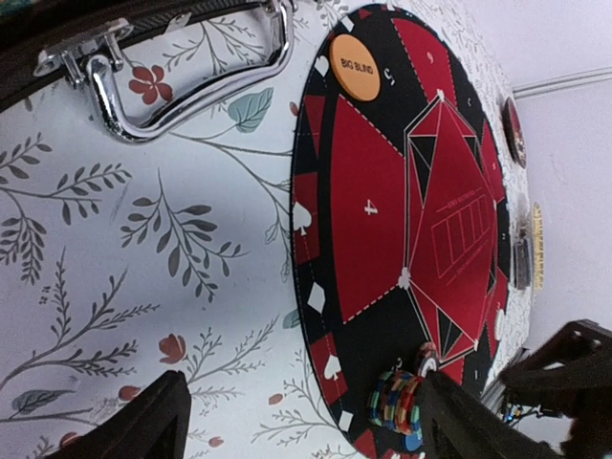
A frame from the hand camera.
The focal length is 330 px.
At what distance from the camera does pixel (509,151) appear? 56 centimetres
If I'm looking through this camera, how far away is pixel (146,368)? 10 centimetres
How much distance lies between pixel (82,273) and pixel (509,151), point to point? 69 centimetres
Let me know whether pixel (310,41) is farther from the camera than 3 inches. yes
